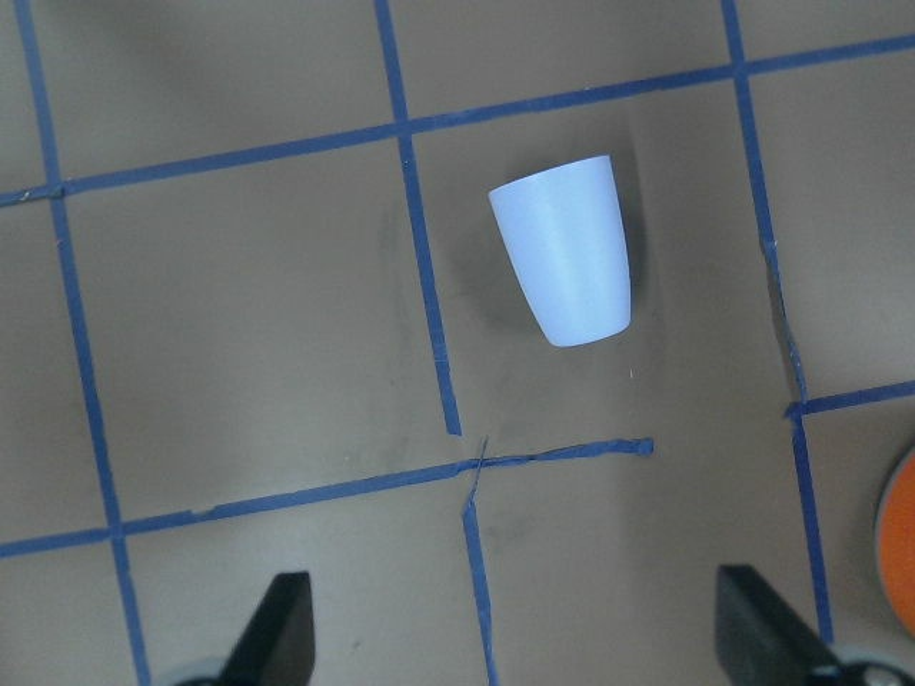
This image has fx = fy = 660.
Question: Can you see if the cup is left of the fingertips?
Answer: Nope.

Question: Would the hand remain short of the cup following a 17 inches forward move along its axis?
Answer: Nope.

